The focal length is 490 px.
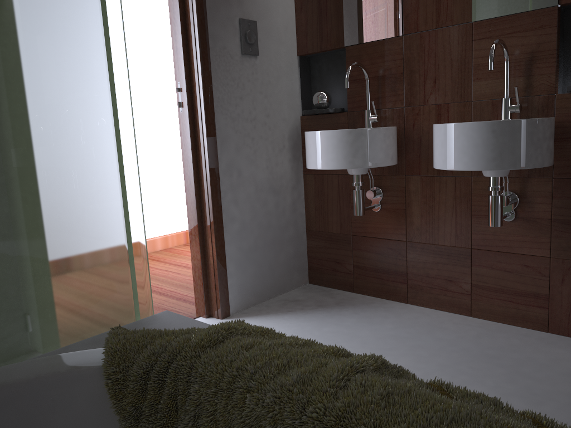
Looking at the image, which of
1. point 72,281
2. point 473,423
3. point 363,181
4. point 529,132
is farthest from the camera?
point 363,181

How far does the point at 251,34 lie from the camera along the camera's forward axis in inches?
93.3

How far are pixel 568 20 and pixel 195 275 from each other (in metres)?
1.91

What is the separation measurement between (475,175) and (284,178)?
3.19 ft

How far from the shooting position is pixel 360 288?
262 cm

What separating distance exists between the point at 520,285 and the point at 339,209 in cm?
95

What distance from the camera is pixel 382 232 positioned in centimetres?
247

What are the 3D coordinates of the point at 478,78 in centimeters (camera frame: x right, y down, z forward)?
(80, -56, 205)

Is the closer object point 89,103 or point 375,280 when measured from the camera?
point 89,103

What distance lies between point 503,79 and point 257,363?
1708 millimetres

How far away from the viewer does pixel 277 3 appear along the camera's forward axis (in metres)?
2.52

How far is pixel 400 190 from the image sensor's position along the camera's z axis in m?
2.36

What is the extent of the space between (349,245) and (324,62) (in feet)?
3.28

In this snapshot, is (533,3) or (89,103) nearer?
(89,103)

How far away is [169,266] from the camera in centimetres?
341

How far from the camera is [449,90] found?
84.0 inches

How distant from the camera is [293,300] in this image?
2596mm

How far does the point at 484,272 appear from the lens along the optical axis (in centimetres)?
216

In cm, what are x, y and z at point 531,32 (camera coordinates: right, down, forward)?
(94, -69, 189)

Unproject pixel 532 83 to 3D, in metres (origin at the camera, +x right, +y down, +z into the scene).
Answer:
(0.95, -0.51, 1.91)

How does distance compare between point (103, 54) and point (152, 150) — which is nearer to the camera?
point (103, 54)

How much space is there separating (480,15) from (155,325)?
5.72 feet

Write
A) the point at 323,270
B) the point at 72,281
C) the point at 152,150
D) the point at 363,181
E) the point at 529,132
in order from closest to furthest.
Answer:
the point at 72,281
the point at 529,132
the point at 363,181
the point at 323,270
the point at 152,150
